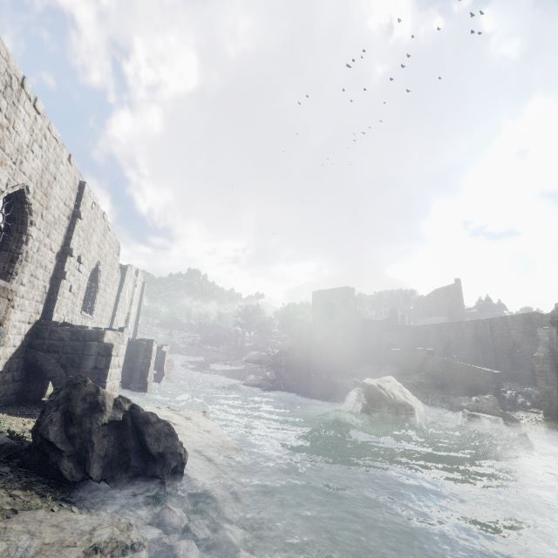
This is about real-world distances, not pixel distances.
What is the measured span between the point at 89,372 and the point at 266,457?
318 inches

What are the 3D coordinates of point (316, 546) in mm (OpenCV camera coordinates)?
(908, 6398, 6680)

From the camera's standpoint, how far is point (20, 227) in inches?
375

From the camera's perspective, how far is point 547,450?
14484 millimetres

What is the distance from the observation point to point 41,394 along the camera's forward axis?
11344 mm

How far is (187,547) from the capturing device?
5.04m

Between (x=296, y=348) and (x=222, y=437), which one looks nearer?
(x=222, y=437)

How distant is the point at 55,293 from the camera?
11625 millimetres

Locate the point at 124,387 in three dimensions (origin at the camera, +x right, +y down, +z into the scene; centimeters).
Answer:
(-1080, 757, 1947)

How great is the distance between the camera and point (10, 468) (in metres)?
6.08

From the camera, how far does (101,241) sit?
1686 cm

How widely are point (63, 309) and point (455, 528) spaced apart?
16713 millimetres

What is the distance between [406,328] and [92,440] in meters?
41.8

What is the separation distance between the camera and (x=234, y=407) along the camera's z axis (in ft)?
72.9

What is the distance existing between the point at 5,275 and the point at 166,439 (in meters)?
7.66

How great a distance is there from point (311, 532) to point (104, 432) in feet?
19.3

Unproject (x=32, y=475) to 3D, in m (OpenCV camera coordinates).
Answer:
(-5.46, 4.36, 6.19)

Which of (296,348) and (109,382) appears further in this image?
(296,348)

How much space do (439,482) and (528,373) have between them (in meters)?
23.9

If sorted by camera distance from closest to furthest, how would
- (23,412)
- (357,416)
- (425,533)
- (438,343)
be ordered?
1. (425,533)
2. (23,412)
3. (357,416)
4. (438,343)

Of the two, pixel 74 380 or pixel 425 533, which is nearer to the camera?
pixel 74 380

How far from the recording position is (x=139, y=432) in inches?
287

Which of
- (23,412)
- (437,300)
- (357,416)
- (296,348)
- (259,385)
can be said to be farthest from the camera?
(437,300)
